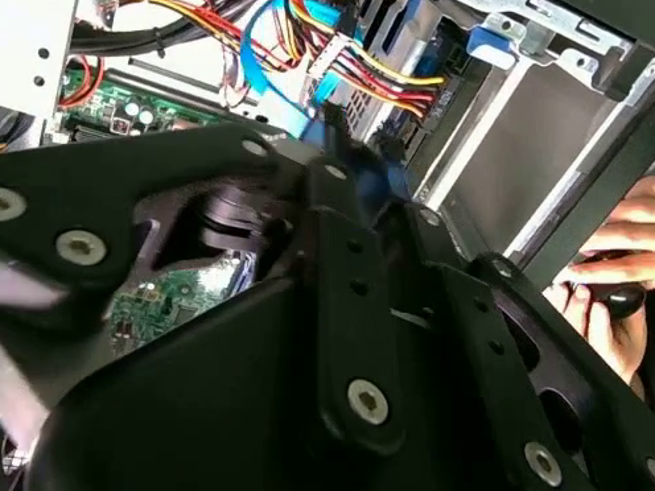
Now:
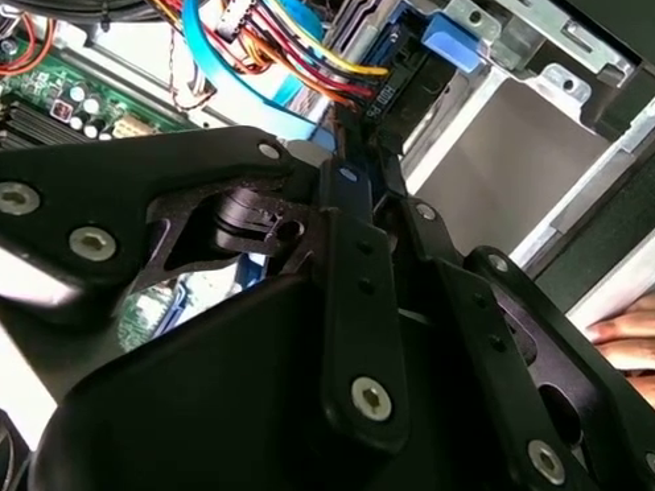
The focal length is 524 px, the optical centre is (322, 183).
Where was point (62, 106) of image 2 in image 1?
[120, 122]
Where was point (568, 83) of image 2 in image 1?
[581, 61]
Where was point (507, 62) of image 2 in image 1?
[530, 49]
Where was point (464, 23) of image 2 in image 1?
[498, 31]
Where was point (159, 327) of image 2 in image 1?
[230, 292]
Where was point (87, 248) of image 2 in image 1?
on the gripper
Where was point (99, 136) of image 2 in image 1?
hidden
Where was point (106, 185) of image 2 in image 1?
on the gripper
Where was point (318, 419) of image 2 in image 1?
on the gripper
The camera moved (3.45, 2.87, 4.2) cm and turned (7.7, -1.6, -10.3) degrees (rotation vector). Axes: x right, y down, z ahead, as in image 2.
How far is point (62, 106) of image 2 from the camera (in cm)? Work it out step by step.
Match in image 1: (120, 122)
Lens distortion: small
With the camera's turn undone = (120, 122) rotated by (-7.7, 1.6, 10.3) degrees = (146, 160)
Shift in x = 146 - 62 = 84 px
Pixels from centre = 146 - 322 = -176 px
Depth = (focal length · move right - pixels from centre · move ahead) / shift = (524 · 3.45 - (-176) · 4.2) / 84 = (1807.8 - (-739.2)) / 84 = 2547 / 84 = 30.3 cm
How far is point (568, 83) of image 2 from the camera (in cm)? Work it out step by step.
Match in image 1: (581, 61)
Lens distortion: small
With the camera's turn undone = (581, 61) rotated by (-7.7, 1.6, 10.3) degrees = (607, 181)
Shift in y = 181 - 83 = 98 px
Pixels from centre = 181 - 183 = -2 px
Depth = (focal length · move down - pixels from centre · move ahead) / shift = (524 · 2.87 - (-2) · 4.2) / 98 = (1503.88 - (-8.4)) / 98 = 1512.28 / 98 = 15.4 cm
